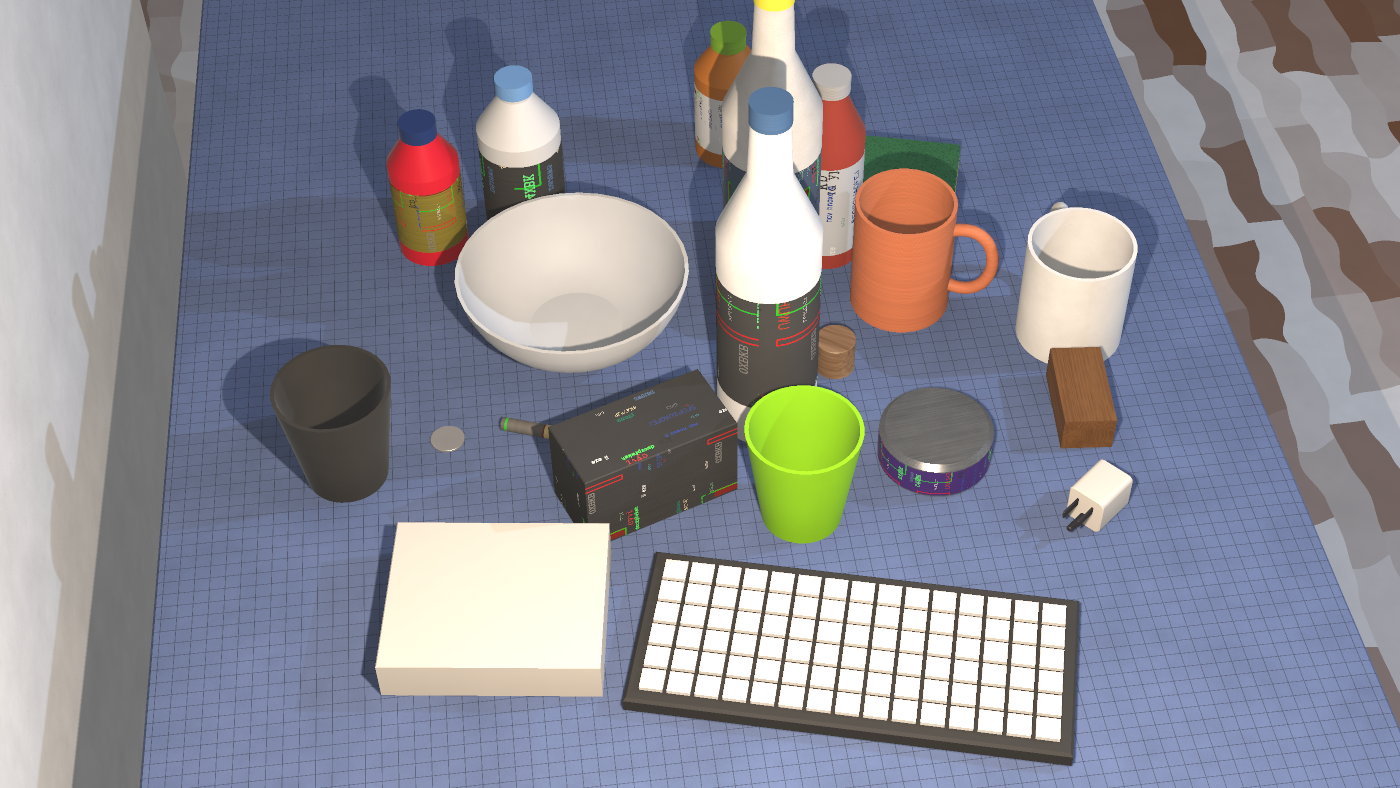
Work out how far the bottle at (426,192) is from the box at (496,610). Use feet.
1.3
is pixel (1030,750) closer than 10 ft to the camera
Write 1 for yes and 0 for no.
1
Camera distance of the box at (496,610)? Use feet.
4.6
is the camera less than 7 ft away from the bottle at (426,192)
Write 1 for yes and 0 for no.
1
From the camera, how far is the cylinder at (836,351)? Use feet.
5.1
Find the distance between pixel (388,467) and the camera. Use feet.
5.0
